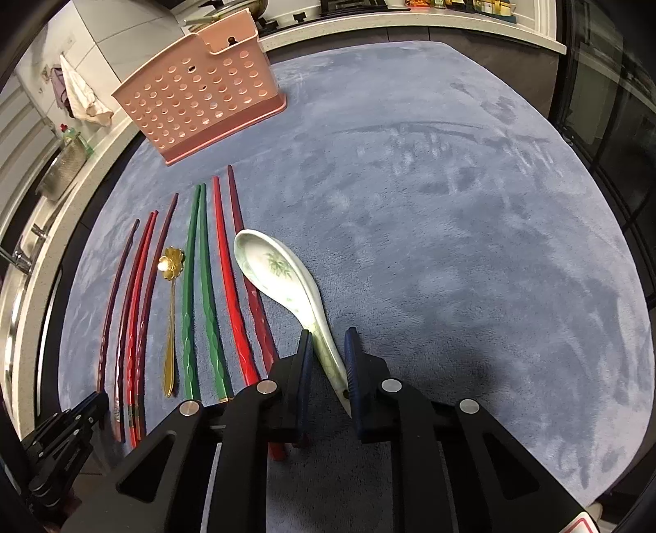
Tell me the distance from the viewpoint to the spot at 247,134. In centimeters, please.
25 centimeters
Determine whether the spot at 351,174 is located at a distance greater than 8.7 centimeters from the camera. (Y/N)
Y
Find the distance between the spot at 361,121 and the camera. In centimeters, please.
21 centimeters
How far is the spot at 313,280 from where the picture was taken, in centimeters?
14 centimeters
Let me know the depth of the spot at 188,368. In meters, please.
0.14 meters
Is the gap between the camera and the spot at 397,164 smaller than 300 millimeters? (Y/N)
Y
